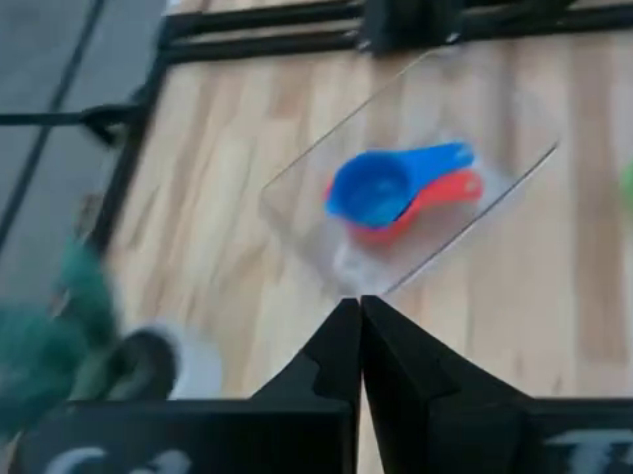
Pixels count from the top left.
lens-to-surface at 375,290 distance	44 centimetres
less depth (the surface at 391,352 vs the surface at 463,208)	The surface at 391,352
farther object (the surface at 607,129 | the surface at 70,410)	The surface at 607,129
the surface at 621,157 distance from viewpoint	42 centimetres
